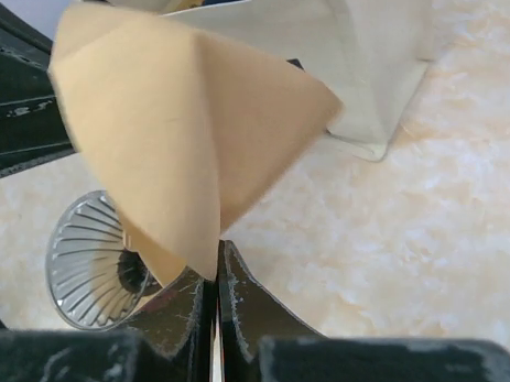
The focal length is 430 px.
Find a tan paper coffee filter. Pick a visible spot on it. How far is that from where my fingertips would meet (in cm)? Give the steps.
Where the fingertips would meet: at (218, 249), depth ≈ 14.9 cm
Tan paper coffee filter: at (186, 120), depth ≈ 11.0 cm
Ahead = object depth - fingertip depth = 11.0 - 14.9 = -3.9 cm
Right of the fingertips ≈ -0.7 cm
Down from the fingertips ≈ -3.8 cm
Total distance = sqrt(ahead^2 + right^2 + down^2) = sqrt((-3.9)^2 + (-0.7)^2 + (-3.8)^2) = 5.5 cm
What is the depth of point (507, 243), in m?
0.392
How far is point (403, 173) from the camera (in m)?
0.452
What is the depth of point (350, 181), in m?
0.470
